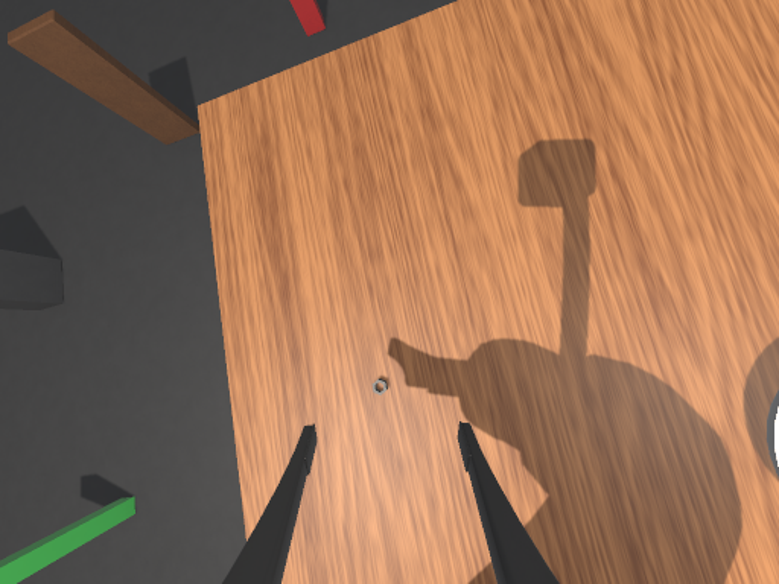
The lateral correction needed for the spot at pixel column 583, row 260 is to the right.
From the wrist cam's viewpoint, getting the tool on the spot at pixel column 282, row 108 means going up.
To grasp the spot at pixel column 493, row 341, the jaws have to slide right.
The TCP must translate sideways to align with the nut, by 7 millimetres left.
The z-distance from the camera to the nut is 210 millimetres.
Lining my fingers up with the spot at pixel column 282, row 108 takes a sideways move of 90 millimetres left.
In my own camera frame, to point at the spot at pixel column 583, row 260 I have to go up.
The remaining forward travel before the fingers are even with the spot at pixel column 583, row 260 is 88 millimetres.
